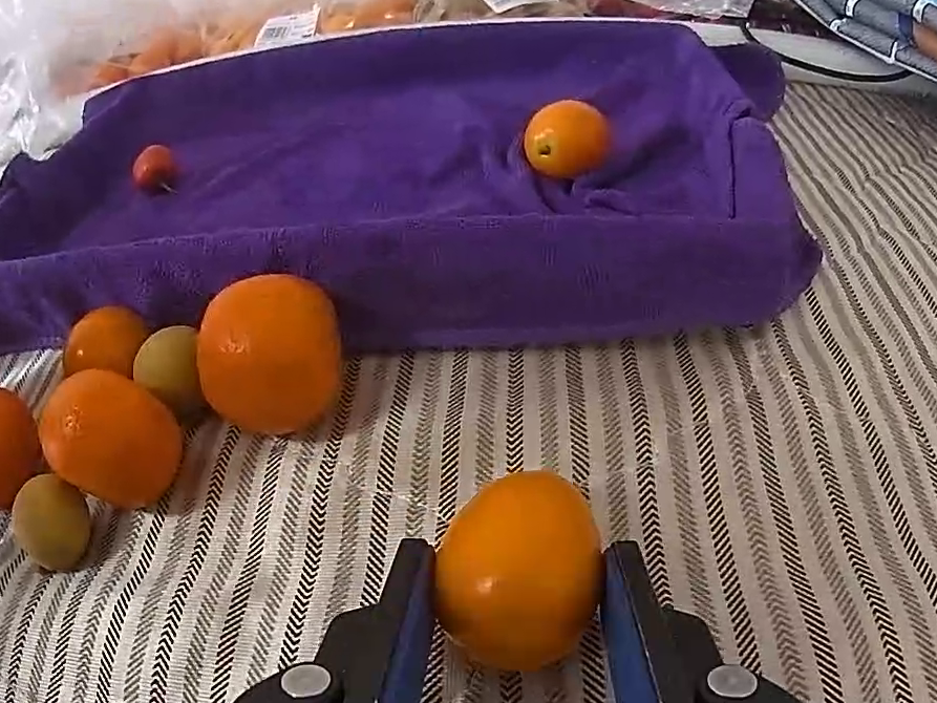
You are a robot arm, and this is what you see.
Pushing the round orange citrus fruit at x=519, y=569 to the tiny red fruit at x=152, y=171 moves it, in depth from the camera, farther
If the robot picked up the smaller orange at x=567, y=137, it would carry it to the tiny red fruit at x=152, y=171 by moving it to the left in the frame.
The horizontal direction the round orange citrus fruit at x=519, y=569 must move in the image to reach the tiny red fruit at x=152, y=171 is left.
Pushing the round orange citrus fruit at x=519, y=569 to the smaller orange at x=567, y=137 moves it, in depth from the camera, farther
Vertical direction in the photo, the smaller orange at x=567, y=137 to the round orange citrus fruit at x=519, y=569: down.
